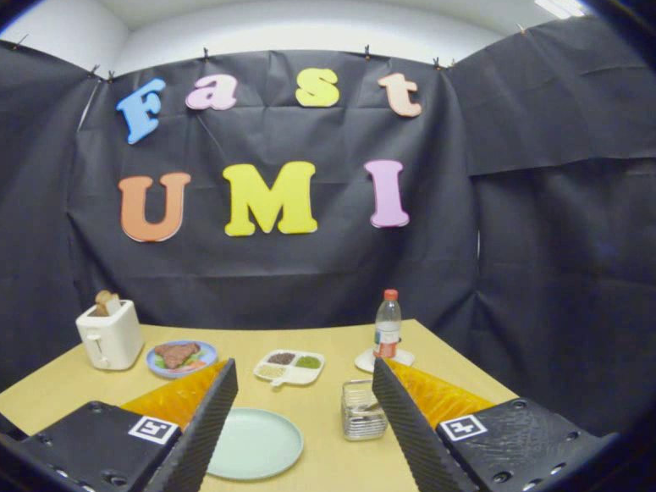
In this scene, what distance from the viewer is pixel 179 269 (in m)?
0.912

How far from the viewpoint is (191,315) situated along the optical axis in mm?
919

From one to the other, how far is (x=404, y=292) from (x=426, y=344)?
41.0 centimetres

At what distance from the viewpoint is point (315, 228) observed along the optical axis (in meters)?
1.025

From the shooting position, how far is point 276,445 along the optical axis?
310mm

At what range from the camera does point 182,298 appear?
91.2 centimetres

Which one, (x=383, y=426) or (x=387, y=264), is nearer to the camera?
(x=383, y=426)

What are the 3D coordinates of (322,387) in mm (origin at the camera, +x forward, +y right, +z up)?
(513, -8, -348)

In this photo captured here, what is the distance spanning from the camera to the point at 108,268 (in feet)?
2.660

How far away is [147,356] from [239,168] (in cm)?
79.9

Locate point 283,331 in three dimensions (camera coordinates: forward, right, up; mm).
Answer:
(859, -143, -326)

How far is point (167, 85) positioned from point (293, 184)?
82.8 centimetres

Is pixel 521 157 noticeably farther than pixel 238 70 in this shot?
No

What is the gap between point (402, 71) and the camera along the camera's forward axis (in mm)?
1075

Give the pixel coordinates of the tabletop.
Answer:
(339,478)

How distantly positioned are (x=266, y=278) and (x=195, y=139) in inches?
27.19

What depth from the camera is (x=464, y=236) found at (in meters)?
1.065

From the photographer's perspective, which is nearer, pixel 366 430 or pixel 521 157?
pixel 366 430
